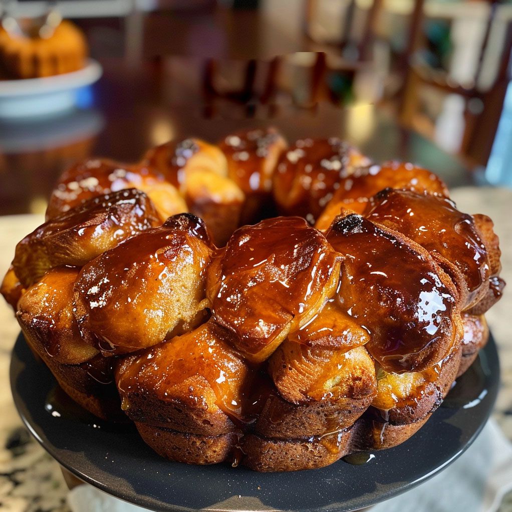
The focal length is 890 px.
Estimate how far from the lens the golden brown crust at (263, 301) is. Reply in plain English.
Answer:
Roughly 17.1 inches from the viewpoint.
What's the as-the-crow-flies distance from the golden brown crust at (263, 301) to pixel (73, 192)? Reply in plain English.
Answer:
Around 7.2 inches.
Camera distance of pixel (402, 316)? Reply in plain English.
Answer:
Somewhere near 17.0 inches.
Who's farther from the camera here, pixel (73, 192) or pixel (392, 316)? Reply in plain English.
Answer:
Looks like pixel (73, 192).
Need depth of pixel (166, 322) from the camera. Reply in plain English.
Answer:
Roughly 17.7 inches.
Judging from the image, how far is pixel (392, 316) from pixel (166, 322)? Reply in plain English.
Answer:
Roughly 4.4 inches in a straight line.
